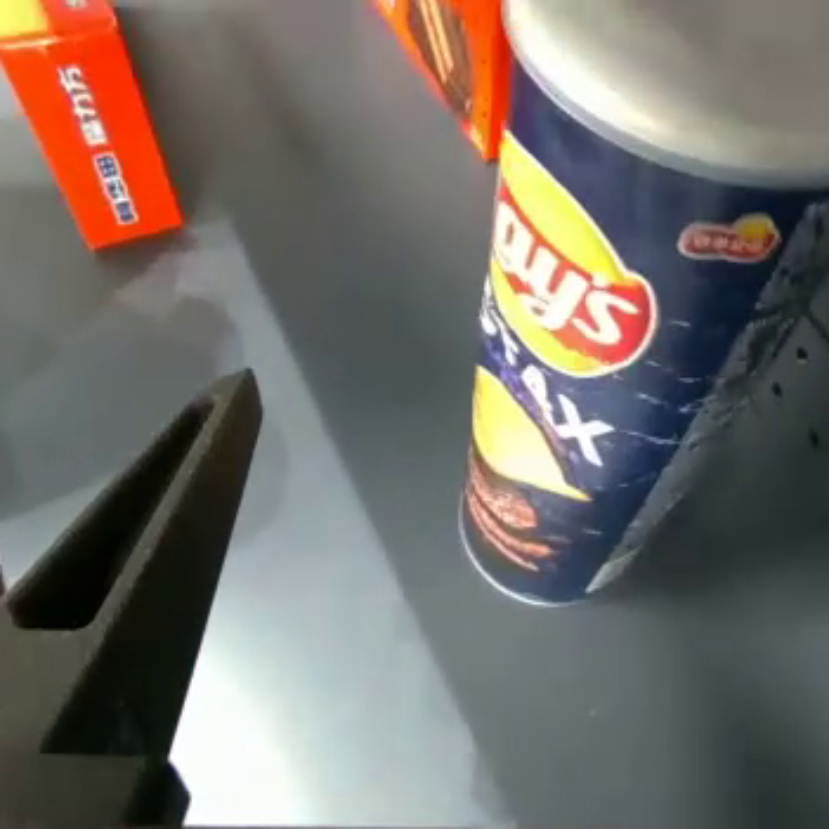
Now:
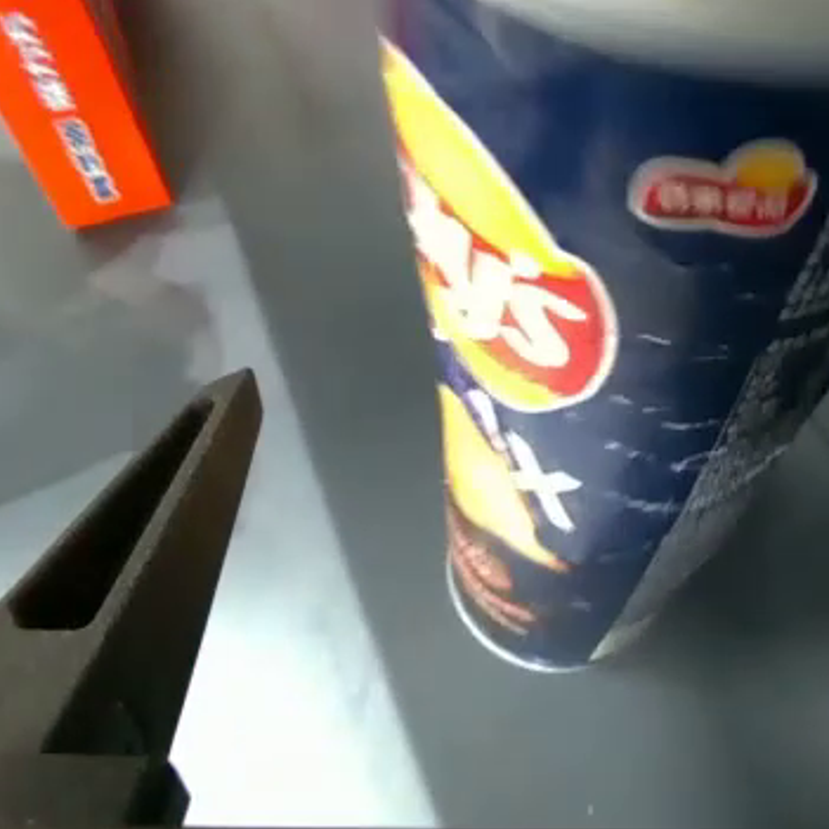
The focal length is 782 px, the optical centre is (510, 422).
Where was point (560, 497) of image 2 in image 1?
[594, 440]
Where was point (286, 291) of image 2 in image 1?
[294, 301]
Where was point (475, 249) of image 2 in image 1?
[564, 270]
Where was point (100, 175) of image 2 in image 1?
[124, 201]
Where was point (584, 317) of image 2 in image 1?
[636, 311]
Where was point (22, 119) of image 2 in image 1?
[63, 154]
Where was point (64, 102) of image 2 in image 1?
[101, 140]
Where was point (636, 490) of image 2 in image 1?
[653, 429]
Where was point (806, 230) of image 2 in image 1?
[772, 259]
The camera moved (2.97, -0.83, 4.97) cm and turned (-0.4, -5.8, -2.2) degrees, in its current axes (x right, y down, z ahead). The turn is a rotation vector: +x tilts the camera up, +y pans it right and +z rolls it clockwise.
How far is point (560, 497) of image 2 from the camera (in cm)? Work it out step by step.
Same point in image 1: (594, 440)
Lens distortion: small
Corrected for the turn = (594, 440) rotated by (0.4, 5.8, 2.2) degrees = (675, 440)
Shift in x = 675 - 560 = 115 px
Pixels from centre = 675 - 510 = 165 px
Depth = (focal length * move right - pixels from centre * move ahead) / shift = (782 * 2.97 - 165 * 4.97) / 115 = (2322.54 - 820.05) / 115 = 1502.49 / 115 = 13.1 cm
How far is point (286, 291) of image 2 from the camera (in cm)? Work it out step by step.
Same point in image 1: (294, 301)
Lens distortion: small
Corrected for the turn = (294, 301) rotated by (0.4, 5.8, 2.2) degrees = (382, 292)
Shift in x = 382 - 286 = 96 px
Pixels from centre = 382 - 510 = -128 px
Depth = (focal length * move right - pixels from centre * move ahead) / shift = (782 * 2.97 - (-128) * 4.97) / 96 = (2322.54 - (-636.16)) / 96 = 2958.7 / 96 = 30.8 cm
